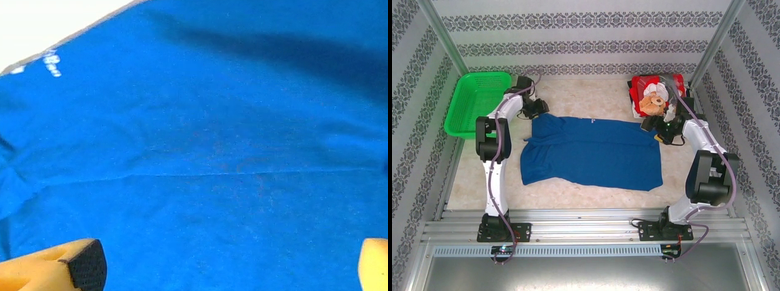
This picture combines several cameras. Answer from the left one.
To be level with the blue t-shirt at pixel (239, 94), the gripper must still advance 12.3 centimeters.
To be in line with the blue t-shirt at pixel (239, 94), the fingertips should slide 0.5 centimeters to the right.
